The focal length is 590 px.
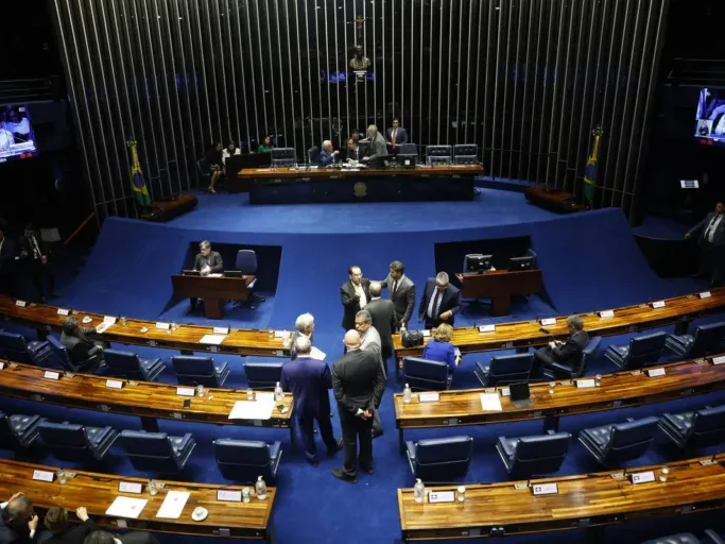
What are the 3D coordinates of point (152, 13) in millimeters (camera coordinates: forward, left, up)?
(12883, 4649, 5715)

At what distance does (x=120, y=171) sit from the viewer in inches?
491

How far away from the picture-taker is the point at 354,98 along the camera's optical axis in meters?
15.8

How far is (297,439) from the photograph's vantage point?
653 centimetres

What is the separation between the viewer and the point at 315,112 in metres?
15.7

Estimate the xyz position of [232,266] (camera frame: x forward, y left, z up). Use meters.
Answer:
(10.89, 2.42, 0.11)

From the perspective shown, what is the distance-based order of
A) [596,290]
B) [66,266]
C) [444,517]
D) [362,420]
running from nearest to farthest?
[444,517]
[362,420]
[596,290]
[66,266]

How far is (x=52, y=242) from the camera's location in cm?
1060

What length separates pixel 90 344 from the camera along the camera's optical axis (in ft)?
23.5

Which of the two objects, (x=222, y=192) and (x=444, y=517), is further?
(x=222, y=192)

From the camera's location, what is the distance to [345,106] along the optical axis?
52.1 ft

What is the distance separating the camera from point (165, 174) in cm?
1387

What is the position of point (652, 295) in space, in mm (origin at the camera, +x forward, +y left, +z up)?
(9910, -4878, -402)

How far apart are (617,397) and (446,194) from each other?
7478 mm

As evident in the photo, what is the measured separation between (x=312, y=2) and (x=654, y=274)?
10.6 metres

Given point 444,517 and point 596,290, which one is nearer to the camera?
point 444,517

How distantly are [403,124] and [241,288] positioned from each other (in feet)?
27.6

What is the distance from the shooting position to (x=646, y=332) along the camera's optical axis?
9894 millimetres

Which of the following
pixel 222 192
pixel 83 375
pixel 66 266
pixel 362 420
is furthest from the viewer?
pixel 222 192

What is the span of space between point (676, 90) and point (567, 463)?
8.02 meters

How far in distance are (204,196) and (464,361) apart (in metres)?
8.49

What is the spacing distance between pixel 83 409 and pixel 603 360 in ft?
22.2

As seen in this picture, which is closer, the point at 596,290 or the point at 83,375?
the point at 83,375
